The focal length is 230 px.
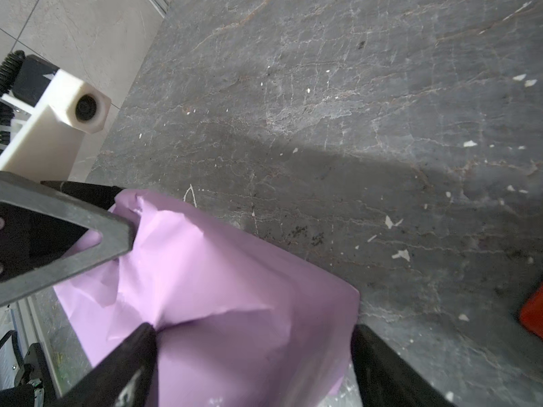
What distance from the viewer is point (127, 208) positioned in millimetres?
123

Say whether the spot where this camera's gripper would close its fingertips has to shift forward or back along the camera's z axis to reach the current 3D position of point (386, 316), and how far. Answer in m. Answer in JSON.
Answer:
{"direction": "forward", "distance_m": 0.076}

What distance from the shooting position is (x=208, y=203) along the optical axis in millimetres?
284

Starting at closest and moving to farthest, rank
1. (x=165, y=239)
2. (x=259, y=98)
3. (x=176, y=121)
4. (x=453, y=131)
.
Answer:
1. (x=165, y=239)
2. (x=453, y=131)
3. (x=259, y=98)
4. (x=176, y=121)

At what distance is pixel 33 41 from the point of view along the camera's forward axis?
42.2 centimetres

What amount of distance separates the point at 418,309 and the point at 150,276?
0.171m

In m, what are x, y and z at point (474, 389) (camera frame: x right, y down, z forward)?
(0.117, 0.101, 0.142)

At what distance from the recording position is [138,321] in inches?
3.85

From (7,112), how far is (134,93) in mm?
409

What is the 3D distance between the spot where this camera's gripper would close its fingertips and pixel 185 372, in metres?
0.028

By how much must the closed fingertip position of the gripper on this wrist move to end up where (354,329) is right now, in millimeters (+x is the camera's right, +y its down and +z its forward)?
(42, -1, 4)

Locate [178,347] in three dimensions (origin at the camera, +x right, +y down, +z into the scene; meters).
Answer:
(-0.035, 0.050, 0.083)

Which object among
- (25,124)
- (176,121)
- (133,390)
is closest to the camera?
(133,390)

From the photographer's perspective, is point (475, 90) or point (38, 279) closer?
point (38, 279)

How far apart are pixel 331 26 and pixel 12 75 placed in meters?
0.295

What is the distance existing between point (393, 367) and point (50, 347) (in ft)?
1.763

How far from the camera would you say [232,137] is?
29.7 cm

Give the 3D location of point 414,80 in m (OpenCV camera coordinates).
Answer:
(0.124, -0.101, 0.209)

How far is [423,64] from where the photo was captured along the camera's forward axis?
0.688 ft

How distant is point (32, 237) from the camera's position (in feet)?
0.391

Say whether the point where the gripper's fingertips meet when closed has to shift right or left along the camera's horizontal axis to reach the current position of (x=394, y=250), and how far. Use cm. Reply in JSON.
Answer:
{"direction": "right", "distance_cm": 10.0}

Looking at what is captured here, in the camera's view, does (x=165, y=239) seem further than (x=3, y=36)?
No

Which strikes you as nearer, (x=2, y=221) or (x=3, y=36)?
(x=2, y=221)

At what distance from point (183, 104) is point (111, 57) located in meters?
0.337

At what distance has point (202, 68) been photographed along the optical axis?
380 mm

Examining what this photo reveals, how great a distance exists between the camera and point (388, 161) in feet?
0.656

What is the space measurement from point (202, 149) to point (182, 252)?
0.250 m
